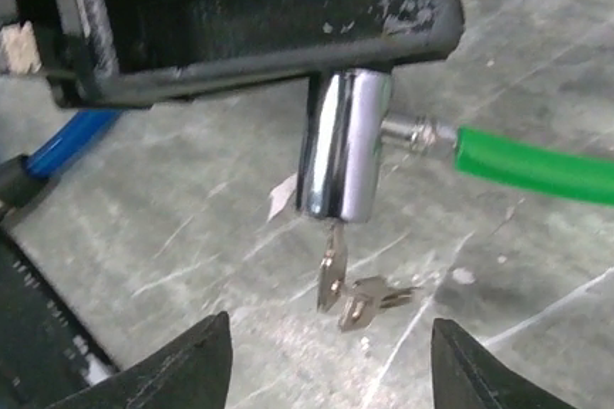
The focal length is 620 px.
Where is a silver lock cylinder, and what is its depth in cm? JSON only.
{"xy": [347, 94], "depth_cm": 15.2}
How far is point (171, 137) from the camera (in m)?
0.299
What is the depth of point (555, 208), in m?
0.217
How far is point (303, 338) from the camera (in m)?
0.253
